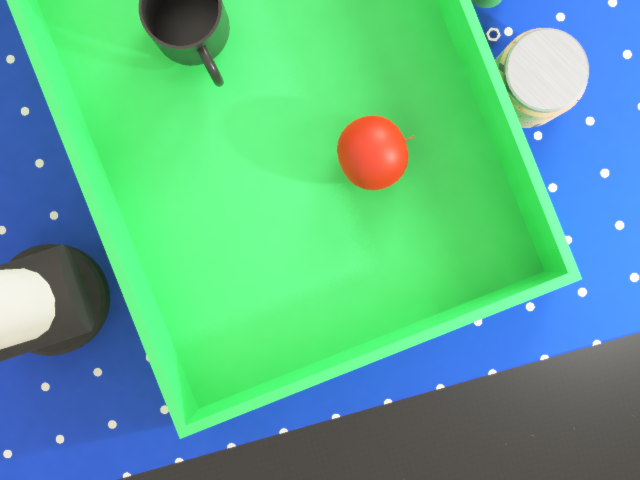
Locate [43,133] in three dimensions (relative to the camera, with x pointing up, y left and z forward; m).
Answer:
(0.109, 0.284, 1.230)

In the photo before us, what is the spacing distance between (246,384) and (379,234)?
20.5cm

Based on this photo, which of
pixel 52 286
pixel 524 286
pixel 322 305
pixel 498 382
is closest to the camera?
pixel 52 286

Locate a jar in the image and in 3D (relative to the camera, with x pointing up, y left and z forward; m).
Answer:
[543,74], at (0.153, -0.207, 1.110)

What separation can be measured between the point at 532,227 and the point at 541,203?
9.1cm

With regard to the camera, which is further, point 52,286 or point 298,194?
point 298,194

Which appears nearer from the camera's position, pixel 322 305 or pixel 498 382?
pixel 322 305

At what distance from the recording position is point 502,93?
111.0cm

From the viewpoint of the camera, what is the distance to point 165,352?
45.51 inches

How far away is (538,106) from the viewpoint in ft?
3.641

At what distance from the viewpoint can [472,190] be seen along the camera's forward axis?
1226 mm

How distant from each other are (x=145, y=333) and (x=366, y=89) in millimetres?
340

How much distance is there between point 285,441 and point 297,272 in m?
0.743

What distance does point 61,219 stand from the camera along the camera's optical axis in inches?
48.37

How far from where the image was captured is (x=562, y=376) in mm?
1910

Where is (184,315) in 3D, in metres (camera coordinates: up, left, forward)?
(-0.077, 0.139, 1.225)

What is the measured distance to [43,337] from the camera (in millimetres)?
1091

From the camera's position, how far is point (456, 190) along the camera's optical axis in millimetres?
1226
